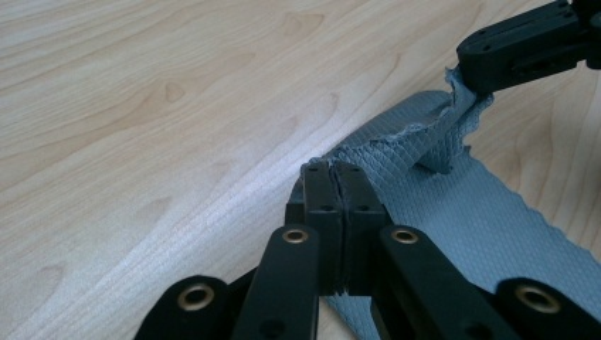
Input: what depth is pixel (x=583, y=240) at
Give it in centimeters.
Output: Roughly 16.9 centimeters from the viewpoint.
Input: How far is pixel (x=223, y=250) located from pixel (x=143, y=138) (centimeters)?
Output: About 7.7 centimeters, straight-line.
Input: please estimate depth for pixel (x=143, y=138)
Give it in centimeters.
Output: Roughly 16.7 centimeters from the viewpoint.
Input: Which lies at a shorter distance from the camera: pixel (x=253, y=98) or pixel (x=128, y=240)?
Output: The closer one is pixel (x=128, y=240).
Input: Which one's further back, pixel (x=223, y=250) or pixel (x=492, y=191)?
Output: Pixel (x=492, y=191), by depth.
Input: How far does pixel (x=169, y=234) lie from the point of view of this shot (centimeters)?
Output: Around 14.5 centimeters.
